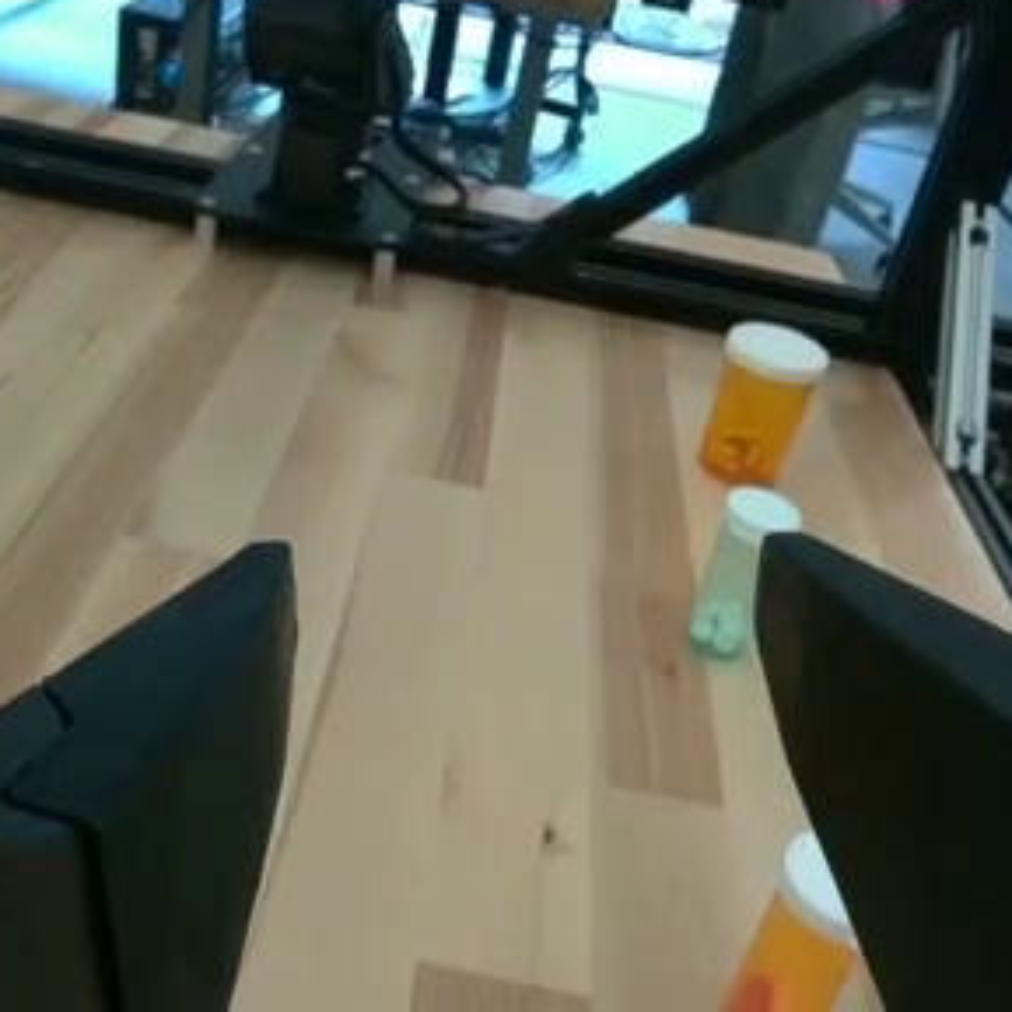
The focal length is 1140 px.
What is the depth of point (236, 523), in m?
0.443
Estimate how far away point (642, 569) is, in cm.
46.1
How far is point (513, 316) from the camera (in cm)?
65.7
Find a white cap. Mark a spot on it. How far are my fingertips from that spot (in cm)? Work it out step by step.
Where the fingertips would meet: pixel (526, 591), depth ≈ 11.0 cm
White cap: pixel (772, 348), depth ≈ 51.4 cm
Forward = object depth − fingertip depth = 51.4 − 11.0 = 40.4 cm
Right of the fingertips ≈ 14.9 cm
Down from the fingertips ≈ -3.9 cm
Total distance = √(forward² + right² + down²) = √(40.4² + 14.9² + (-3.9)²) = 43.2 cm
